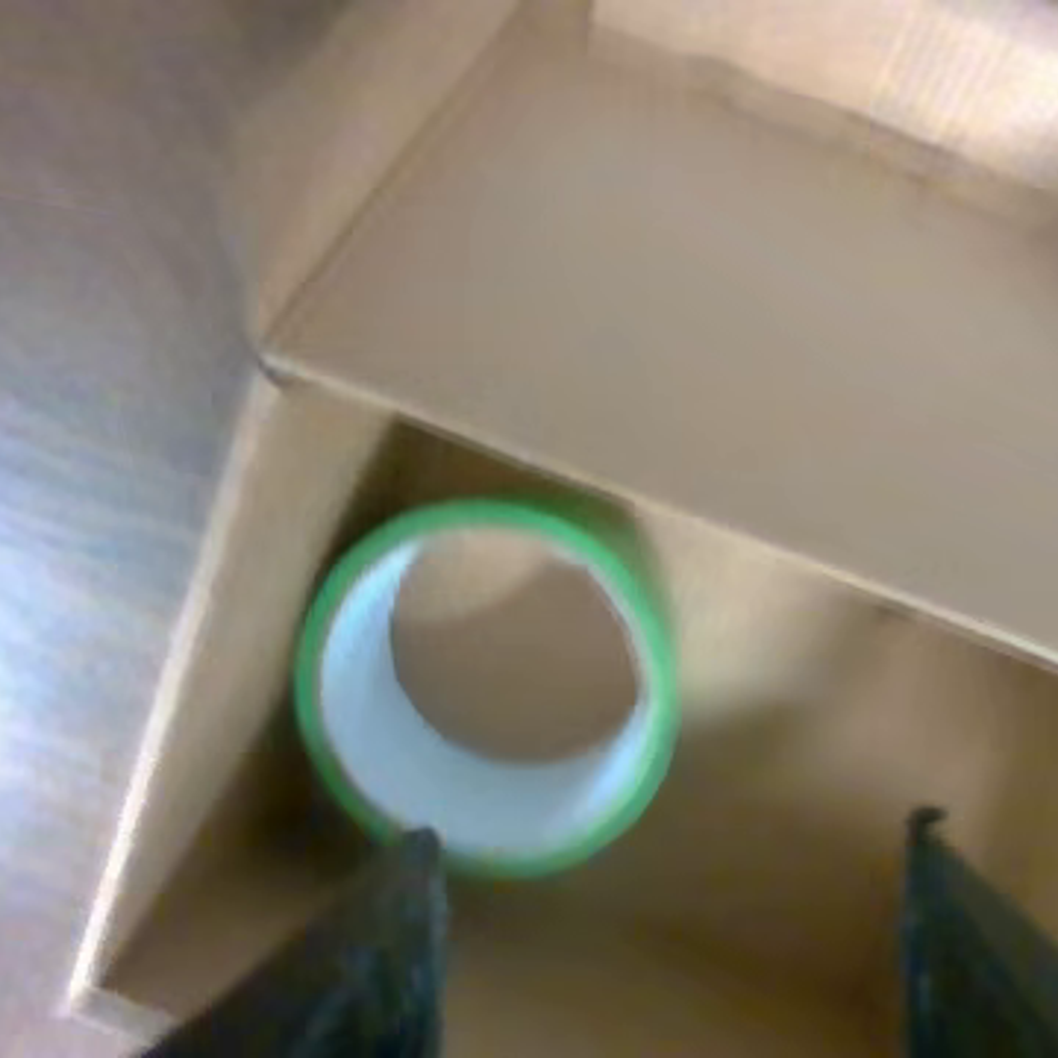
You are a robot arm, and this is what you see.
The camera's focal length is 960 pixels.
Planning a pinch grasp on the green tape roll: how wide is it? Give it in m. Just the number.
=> 0.086
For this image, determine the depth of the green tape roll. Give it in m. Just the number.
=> 0.240
